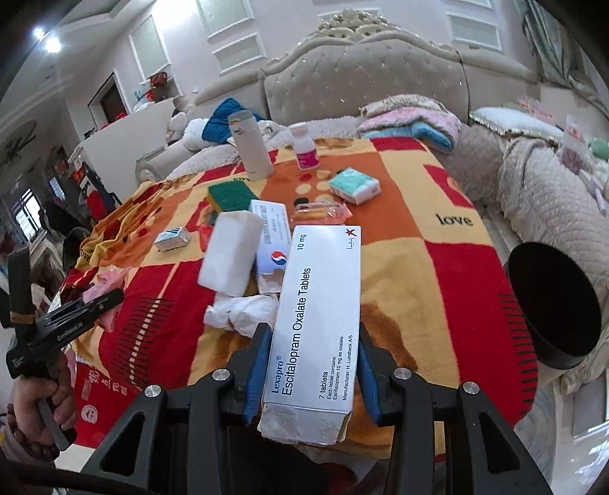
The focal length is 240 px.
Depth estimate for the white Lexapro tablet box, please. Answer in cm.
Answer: 11 cm
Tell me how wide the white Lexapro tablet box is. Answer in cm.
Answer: 4 cm
